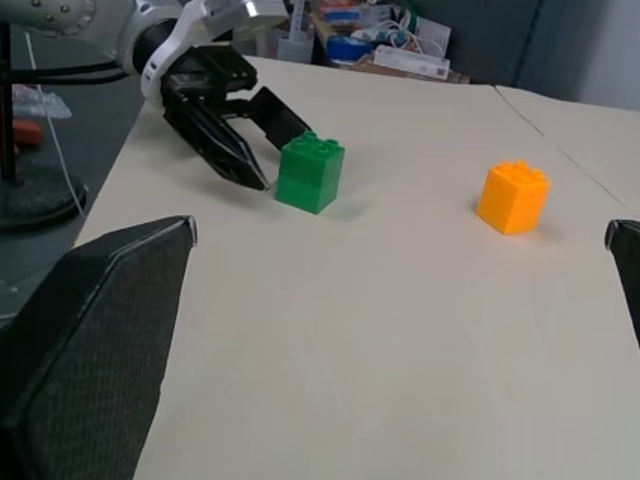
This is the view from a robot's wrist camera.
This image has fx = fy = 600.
| the spot at x=39, y=388 camera range | 0.059m |
| depth reading for the spot at x=89, y=247 | 0.082m |
| sensor-to-spot at x=532, y=259 distance | 0.370m |
| depth of the spot at x=365, y=173 | 0.438m |
| real distance the spot at x=231, y=24 to the spot at x=149, y=41 | 0.063m |
| depth of the spot at x=231, y=24 | 0.363m |
| the spot at x=365, y=173–the spot at x=241, y=33 distance | 0.133m |
